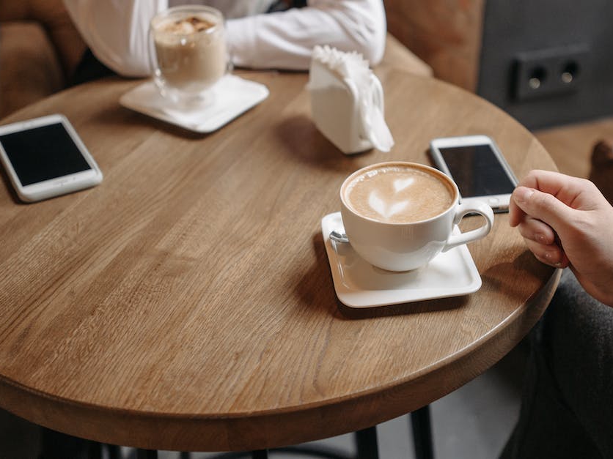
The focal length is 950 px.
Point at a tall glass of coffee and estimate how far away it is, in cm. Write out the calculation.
Pixel: (188, 53)
Edges: (188, 105), (189, 5)
Size in the image = sqrt((189 - 188)^2 + (105 - 5)^2) = 100 px
Actual size: about 10.6 cm
Distance = focal length * actual size / size in the image = 950 * 10.6 / 100 = 100.7 cm
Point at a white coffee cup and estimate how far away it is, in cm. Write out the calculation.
Pixel: (406, 221)
Edges: (342, 209), (491, 224)
Size in the image = sqrt((491 - 342)^2 + (224 - 209)^2) = 150 px
Actual size: about 12.3 cm
Distance = focal length * actual size / size in the image = 950 * 12.3 / 150 = 77.9 cm
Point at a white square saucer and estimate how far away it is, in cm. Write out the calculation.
Pixel: (390, 282)
Edges: (331, 266), (479, 284)
Size in the image = sqrt((479 - 331)^2 + (284 - 266)^2) = 149 px
Actual size: about 12.4 cm
Distance = focal length * actual size / size in the image = 950 * 12.4 / 149 = 79.1 cm
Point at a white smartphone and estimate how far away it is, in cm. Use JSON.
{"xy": [45, 157], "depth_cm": 93.9}
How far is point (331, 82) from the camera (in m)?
0.957
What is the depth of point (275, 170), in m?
0.943
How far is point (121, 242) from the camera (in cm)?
84.3
